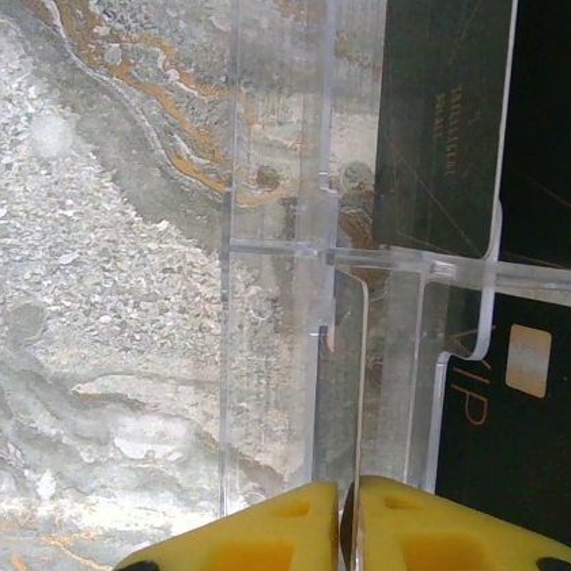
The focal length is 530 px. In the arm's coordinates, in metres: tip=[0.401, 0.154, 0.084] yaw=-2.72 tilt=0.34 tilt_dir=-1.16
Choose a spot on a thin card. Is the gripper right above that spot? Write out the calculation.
Thin card: at (360, 385)
Spot straight below the gripper: (344, 399)
Offset right in the picture ≈ 0.004 m
Offset up in the picture ≈ 0.005 m
Picture right, in the arm's axes = (cos(yaw), sin(yaw)) = (cos(-2.72), sin(-2.72)) = (-0.912, -0.409)
Picture up, in the arm's axes = (-sin(yaw), cos(yaw)) = (0.409, -0.912)
Move = offset right × picture right + offset up × picture up = 0.004 × (-0.912, -0.409) + 0.005 × (0.409, -0.912) = (-0.002, -0.006) m
New position = tip + move = (0.401, 0.154) + (-0.002, -0.006) = (0.399, 0.148) m
Distance to move = √((-0.002)² + (-0.006)²) = 0.006 m
Lined up (within 0.02 m)? 0.006 < 0.02, so yes
